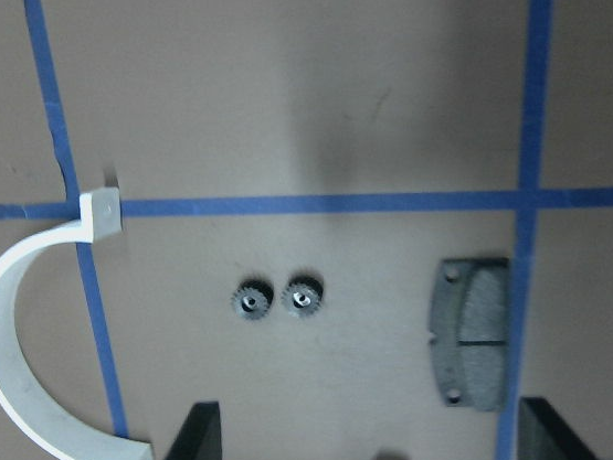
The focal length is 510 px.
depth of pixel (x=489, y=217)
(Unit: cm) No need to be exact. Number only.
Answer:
25
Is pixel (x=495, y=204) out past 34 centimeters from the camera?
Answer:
nope
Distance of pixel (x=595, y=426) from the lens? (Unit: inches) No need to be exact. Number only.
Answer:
11
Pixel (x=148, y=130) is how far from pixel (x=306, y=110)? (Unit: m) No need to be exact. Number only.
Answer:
0.08
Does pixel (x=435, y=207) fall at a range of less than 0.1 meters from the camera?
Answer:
nope
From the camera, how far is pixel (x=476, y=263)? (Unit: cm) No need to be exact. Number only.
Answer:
26
